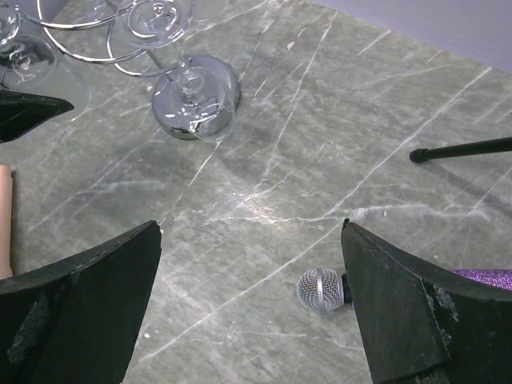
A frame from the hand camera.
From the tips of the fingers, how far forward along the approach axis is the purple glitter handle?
61 millimetres
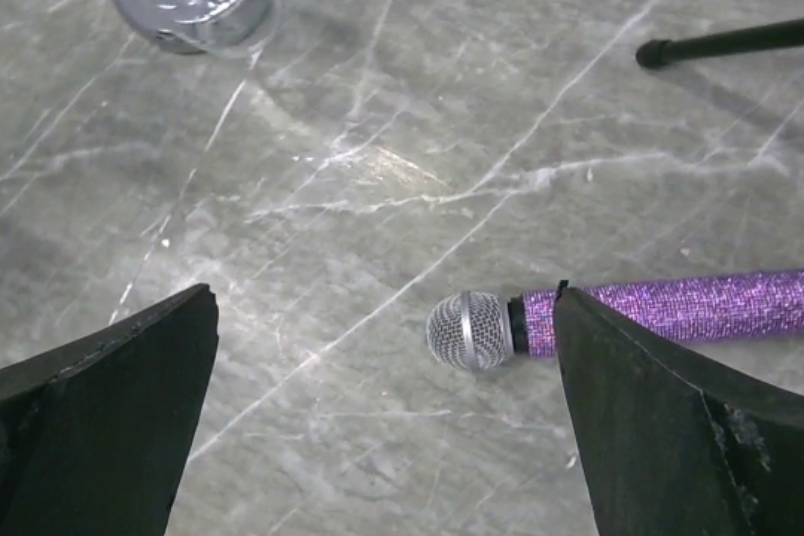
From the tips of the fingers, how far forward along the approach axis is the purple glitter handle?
97 millimetres
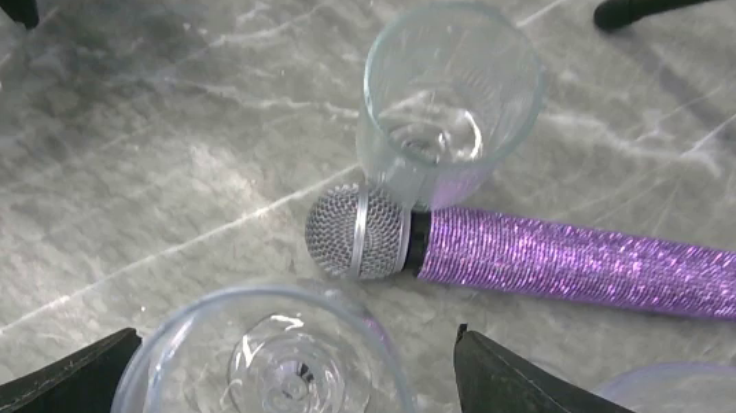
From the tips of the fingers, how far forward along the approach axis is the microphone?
100 millimetres
